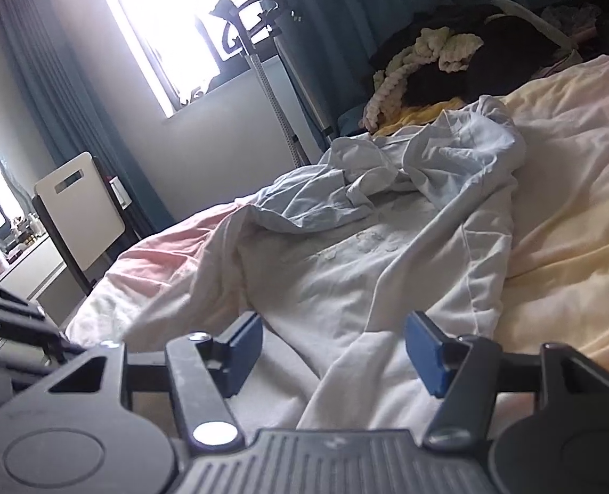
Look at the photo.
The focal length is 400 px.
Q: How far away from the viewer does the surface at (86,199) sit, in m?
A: Approximately 1.24 m.
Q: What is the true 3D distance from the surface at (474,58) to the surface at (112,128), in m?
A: Approximately 1.69 m.
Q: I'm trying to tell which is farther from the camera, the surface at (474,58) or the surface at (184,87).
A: The surface at (184,87).
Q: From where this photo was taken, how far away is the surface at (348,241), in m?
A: Approximately 0.41 m.
